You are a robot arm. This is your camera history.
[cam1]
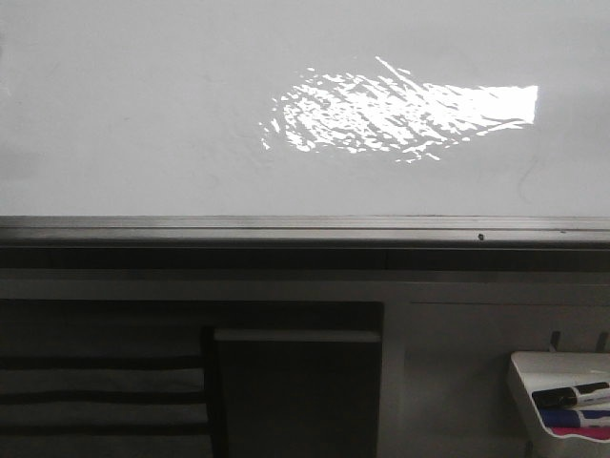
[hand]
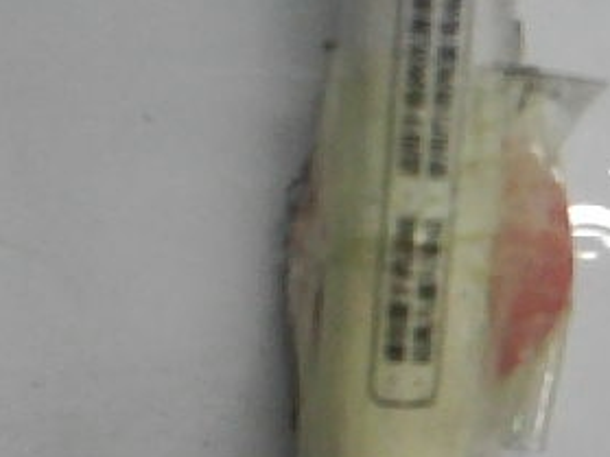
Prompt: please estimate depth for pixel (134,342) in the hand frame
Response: 11.7 centimeters.

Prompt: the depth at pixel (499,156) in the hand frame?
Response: 9.1 centimeters.

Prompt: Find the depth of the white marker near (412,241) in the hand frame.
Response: 8.6 centimeters.

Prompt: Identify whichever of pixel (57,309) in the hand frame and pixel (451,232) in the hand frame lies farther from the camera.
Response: Pixel (57,309) in the hand frame.

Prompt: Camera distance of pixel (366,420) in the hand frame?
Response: 8.9 centimeters.

